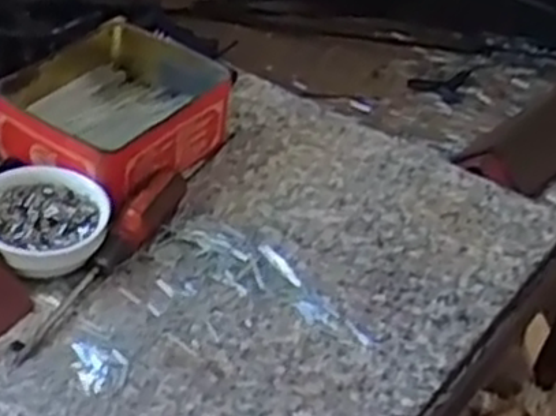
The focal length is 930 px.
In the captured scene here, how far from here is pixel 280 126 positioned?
0.627 metres

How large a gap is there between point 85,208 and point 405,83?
32.8 cm

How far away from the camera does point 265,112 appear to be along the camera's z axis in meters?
0.637

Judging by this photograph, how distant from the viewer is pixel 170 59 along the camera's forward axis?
2.024 feet

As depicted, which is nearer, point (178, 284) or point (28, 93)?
point (178, 284)

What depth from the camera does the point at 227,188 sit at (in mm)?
570

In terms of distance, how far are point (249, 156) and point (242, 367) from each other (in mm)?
178

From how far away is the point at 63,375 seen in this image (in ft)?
1.411

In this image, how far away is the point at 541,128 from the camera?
2.253 feet

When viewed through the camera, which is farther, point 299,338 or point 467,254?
point 467,254

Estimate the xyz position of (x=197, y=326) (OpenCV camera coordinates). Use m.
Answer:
(-0.041, 0.060, 0.469)

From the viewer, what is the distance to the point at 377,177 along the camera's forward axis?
0.598m

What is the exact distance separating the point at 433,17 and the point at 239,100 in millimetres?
220

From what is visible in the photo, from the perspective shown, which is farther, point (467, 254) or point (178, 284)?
point (467, 254)

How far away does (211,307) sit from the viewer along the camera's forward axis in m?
0.482

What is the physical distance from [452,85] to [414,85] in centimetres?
3.0

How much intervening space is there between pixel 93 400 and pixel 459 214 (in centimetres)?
26.0

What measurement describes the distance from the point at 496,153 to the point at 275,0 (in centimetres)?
27.9

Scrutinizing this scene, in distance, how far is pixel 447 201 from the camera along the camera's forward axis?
589mm

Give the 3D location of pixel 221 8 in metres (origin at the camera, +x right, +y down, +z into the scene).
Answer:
(-0.049, -0.169, 0.793)

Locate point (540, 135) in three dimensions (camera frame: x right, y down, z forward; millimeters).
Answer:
(172, -49, 681)
